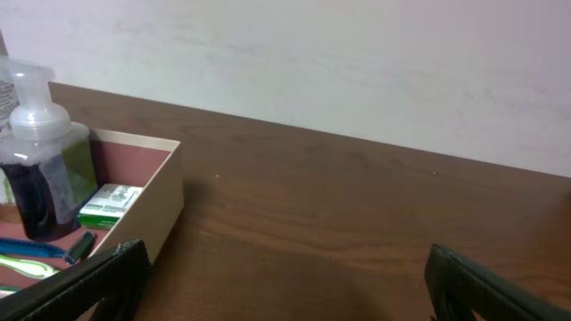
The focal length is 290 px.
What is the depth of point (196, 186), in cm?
40.0
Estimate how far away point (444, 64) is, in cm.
51.0
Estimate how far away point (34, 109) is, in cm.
24.3
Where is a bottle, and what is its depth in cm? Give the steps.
Pixel: (46, 164)
Opposite edges: (32, 64), (57, 238)
Span in pixels = √((57 − 32)² + (238 − 64)²) = 176 px
Physical span ≈ 16.5 cm
Depth = focal length × physical span ÷ span in pixels = 290 × 16.5 ÷ 176 = 27.2 cm
